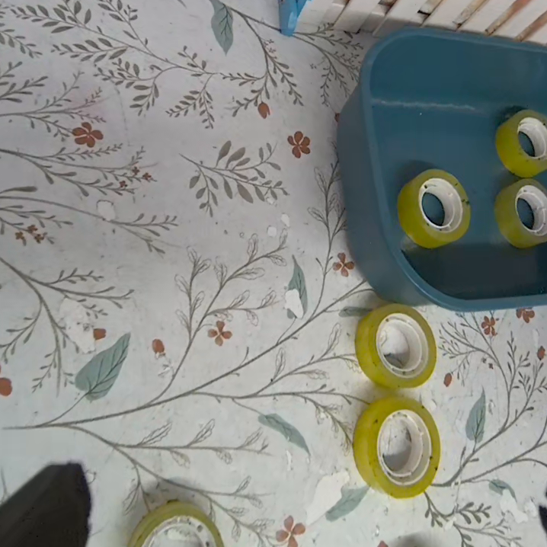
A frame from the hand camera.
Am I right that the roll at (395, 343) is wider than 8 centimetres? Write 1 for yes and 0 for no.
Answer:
0
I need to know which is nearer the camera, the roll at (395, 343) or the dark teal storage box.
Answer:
roll
